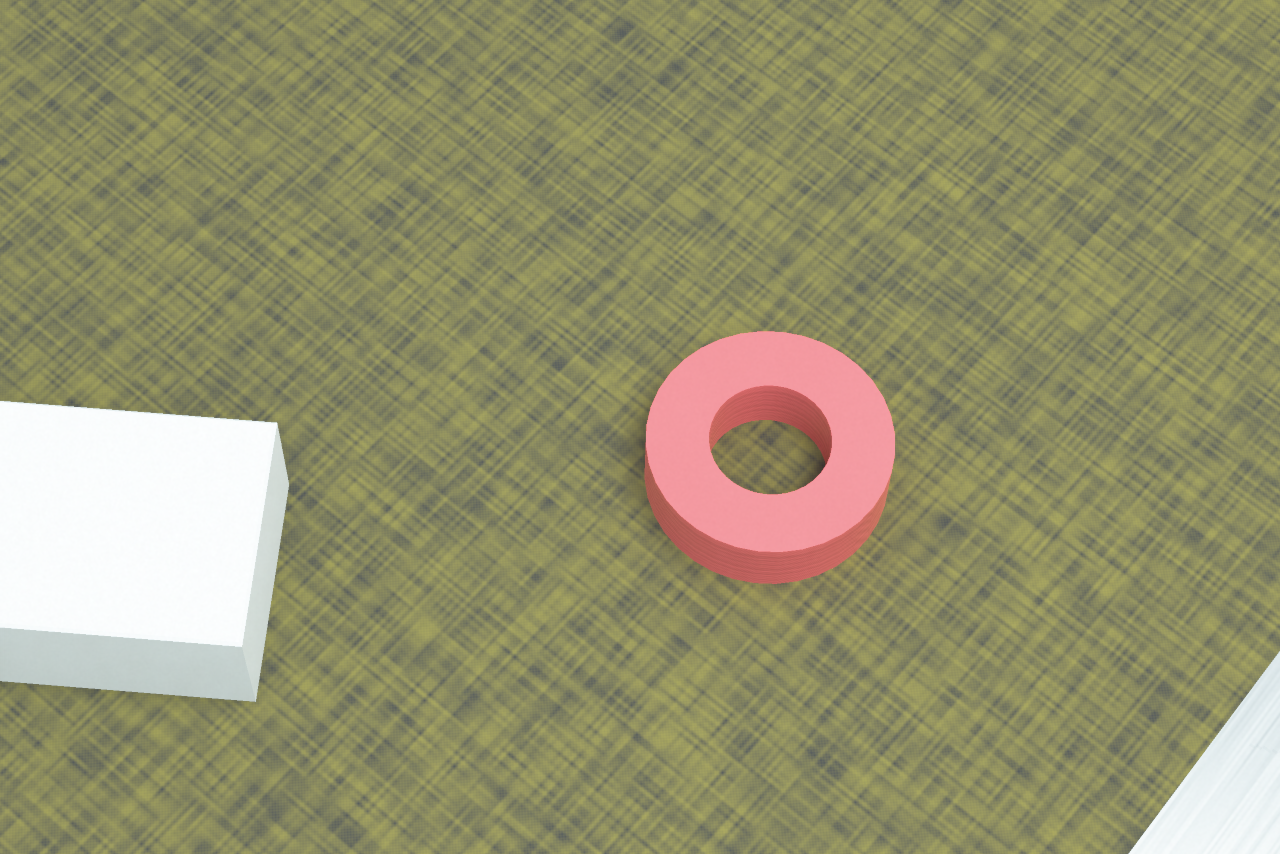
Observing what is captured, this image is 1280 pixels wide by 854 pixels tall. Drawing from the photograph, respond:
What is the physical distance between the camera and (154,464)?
0.734 m

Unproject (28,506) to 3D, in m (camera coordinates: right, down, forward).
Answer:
(-0.152, 0.020, 0.728)

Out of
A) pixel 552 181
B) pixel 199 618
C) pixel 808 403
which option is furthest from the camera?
pixel 552 181

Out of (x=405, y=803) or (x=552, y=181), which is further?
(x=552, y=181)

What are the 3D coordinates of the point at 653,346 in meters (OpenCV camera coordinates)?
(0.004, -0.022, 0.794)

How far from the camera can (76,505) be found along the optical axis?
72.9 cm

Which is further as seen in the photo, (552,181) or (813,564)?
(552,181)

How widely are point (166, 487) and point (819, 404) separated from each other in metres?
0.170

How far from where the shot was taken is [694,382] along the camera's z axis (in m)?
0.768

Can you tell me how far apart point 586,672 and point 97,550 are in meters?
0.127

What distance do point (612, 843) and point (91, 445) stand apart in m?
0.164

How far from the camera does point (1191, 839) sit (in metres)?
0.730

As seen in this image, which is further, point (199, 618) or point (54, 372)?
point (54, 372)

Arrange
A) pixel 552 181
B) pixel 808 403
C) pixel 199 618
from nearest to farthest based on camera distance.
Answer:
pixel 199 618, pixel 808 403, pixel 552 181

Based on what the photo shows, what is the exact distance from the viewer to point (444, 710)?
29.26 inches

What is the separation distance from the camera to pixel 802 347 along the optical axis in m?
0.773

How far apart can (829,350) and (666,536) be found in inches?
2.57

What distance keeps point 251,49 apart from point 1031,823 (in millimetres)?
312

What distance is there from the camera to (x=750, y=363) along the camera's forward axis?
0.771 metres

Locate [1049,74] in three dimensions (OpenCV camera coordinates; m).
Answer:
(0.117, -0.101, 0.839)

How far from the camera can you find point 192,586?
2.358ft

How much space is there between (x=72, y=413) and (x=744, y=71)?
221mm

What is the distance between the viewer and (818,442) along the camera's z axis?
77.8 cm
